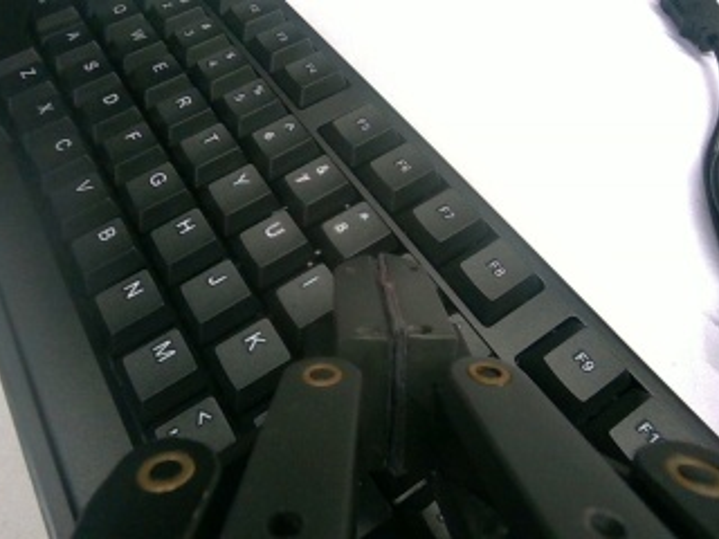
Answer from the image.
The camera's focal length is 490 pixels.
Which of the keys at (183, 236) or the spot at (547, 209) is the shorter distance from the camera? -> the keys at (183, 236)
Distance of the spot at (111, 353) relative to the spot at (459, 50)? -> about 16.4 centimeters
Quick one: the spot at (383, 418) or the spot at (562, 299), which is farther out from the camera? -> the spot at (562, 299)
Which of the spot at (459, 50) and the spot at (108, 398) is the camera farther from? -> the spot at (459, 50)
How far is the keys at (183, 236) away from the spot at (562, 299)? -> about 9.6 centimeters
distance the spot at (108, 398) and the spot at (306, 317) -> about 4.8 centimeters
